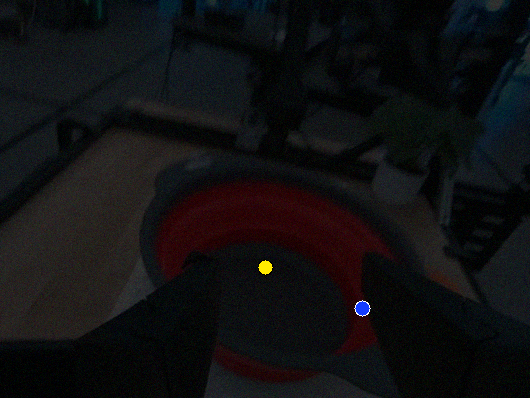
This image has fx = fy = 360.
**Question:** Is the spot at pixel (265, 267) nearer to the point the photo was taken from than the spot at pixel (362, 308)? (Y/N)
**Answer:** N

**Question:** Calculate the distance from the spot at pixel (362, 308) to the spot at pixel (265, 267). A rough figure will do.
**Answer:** 10 cm

